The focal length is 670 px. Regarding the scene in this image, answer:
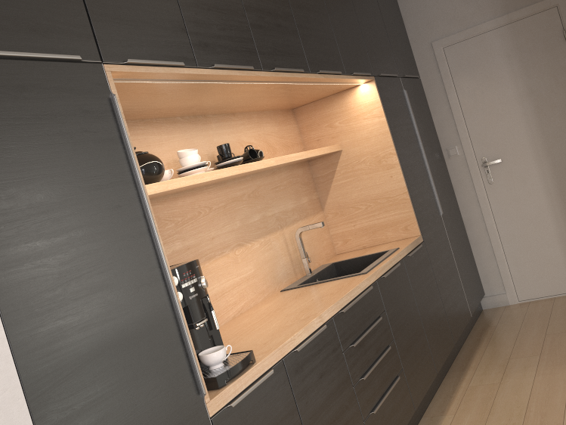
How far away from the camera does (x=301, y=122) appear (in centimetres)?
451

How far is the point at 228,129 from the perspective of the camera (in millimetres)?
3691

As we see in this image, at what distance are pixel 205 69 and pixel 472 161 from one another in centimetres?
333

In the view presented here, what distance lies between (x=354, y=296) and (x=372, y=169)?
55.7 inches

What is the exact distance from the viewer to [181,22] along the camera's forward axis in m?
2.38

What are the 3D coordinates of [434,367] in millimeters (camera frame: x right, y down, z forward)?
(855, 881, 3872)

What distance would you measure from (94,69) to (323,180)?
9.00 feet

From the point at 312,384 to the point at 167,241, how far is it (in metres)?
0.91

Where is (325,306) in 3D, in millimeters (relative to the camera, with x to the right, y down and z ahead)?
(181, 406, 2913)

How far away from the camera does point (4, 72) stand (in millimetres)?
1596

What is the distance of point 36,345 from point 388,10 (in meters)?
4.15

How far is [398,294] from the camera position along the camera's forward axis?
3.66 metres

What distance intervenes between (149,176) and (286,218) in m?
1.54

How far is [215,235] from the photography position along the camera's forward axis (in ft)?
10.9

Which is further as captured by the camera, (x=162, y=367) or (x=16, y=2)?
(x=162, y=367)

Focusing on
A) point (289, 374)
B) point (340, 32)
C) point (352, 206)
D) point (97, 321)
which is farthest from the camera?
point (352, 206)

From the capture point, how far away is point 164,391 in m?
1.83

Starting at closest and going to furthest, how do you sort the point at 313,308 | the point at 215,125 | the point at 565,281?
the point at 313,308, the point at 215,125, the point at 565,281

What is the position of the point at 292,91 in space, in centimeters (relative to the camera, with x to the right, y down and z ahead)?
(5, -66, 362)

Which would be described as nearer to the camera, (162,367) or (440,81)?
(162,367)

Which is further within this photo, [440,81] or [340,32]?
[440,81]

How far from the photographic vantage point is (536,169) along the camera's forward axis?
5102 millimetres

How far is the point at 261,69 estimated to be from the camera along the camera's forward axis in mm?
2862
